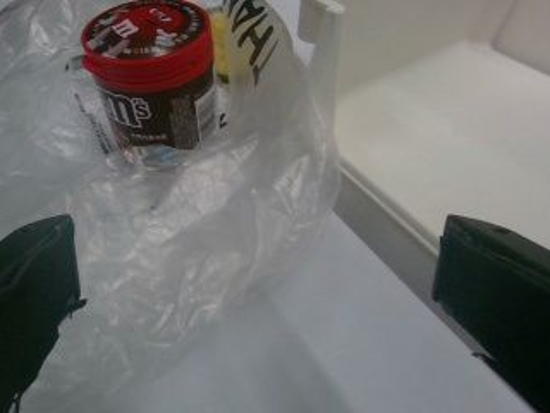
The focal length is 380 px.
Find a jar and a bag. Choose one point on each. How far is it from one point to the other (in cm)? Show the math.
Jar: at (152, 73), depth ≈ 16.9 cm
Bag: at (143, 233), depth ≈ 15.9 cm
Gap across the image ≈ 7.2 cm
Depth gap = 16.9 − 15.9 = 1.0 cm
Straight-line distance = √(gap across the image² + depth gap²) = √(7.2² + 1.0²) = 7.3 cm
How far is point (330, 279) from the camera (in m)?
0.174
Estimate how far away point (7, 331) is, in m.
0.063
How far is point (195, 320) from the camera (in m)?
0.130
